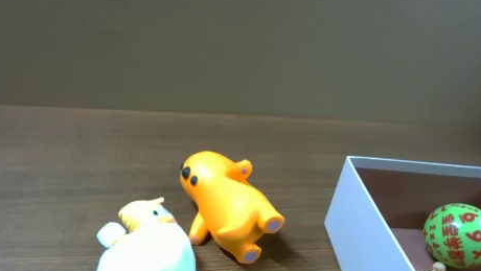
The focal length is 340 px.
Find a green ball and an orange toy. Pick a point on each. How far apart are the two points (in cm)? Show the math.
Green ball: at (460, 232), depth ~ 32.3 cm
Orange toy: at (236, 216), depth ~ 30.6 cm
Gap in the image plane ~ 21.5 cm
Depth gap = 32.3 - 30.6 = 1.7 cm
Total distance = sqrt(gap in the image plane**2 + depth gap**2) = sqrt(21.5**2 + 1.7**2) = 21.6 cm
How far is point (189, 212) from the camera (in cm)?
38.5
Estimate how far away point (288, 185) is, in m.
0.453
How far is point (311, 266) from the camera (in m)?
0.339
